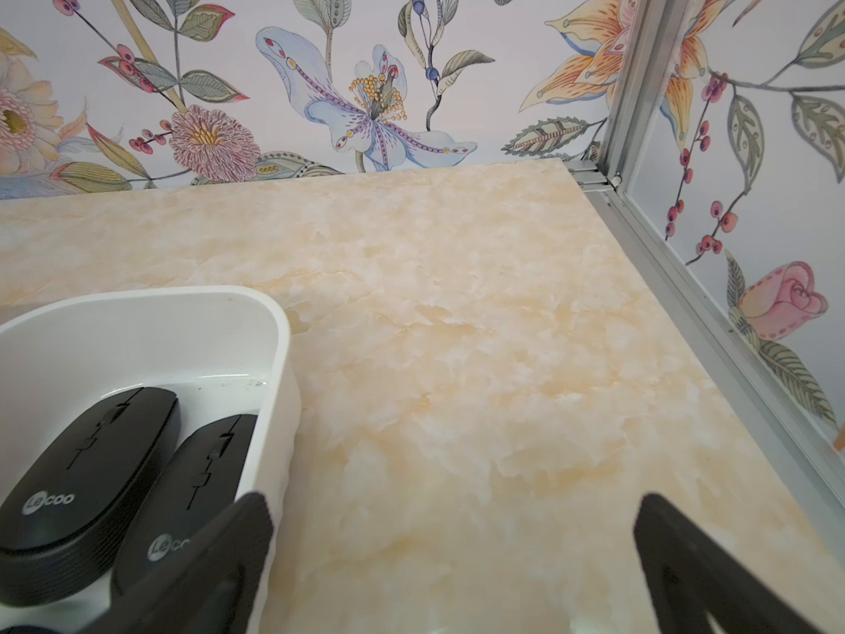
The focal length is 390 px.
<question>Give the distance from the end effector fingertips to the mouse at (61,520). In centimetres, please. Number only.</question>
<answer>18.8</answer>
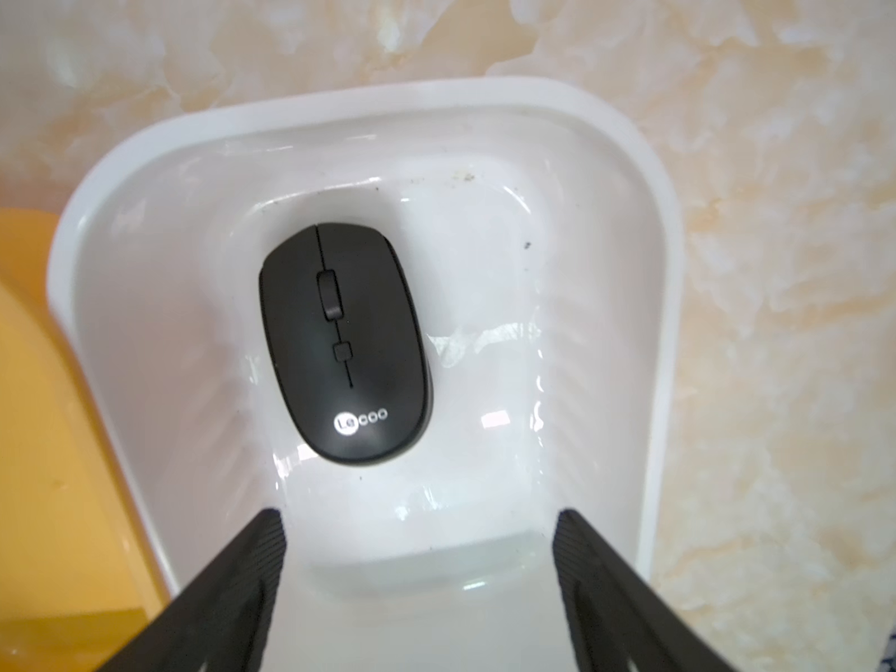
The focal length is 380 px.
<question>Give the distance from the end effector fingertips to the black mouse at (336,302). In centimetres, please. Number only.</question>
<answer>7.7</answer>
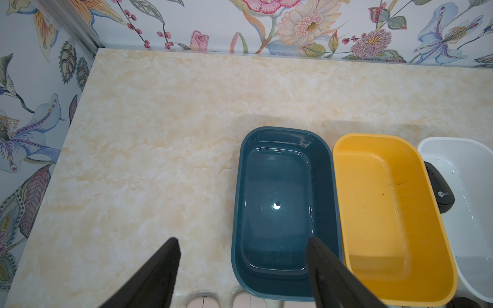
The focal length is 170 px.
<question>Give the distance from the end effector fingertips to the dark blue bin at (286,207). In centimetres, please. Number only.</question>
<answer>25.5</answer>
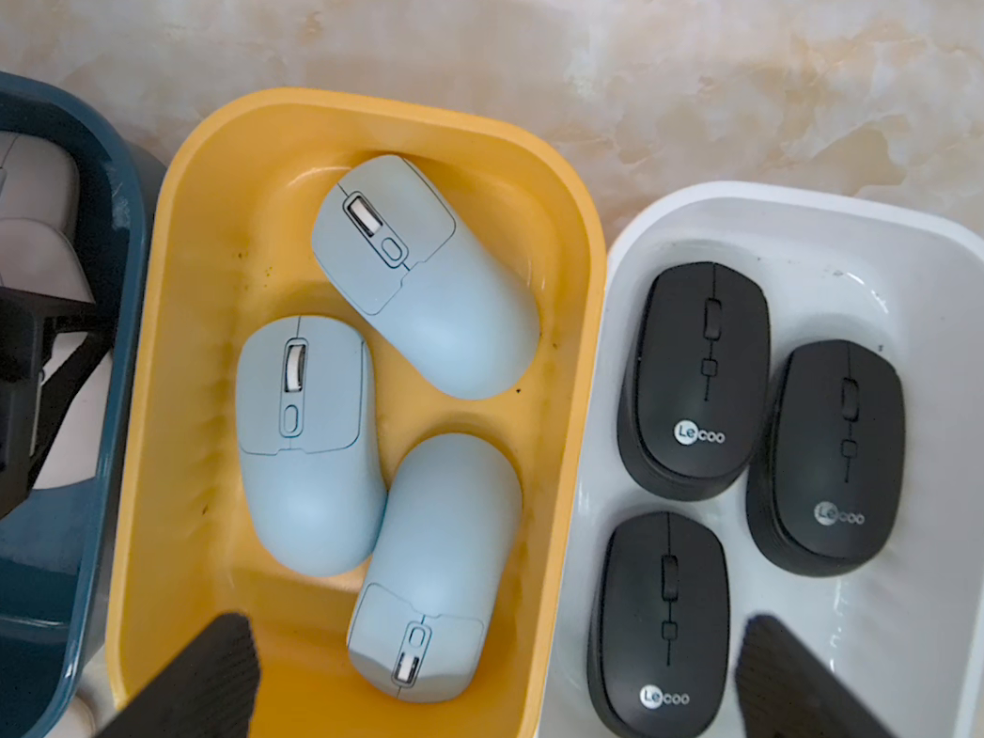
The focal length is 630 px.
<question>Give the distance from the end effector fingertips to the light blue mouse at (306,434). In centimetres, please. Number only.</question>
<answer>17.8</answer>
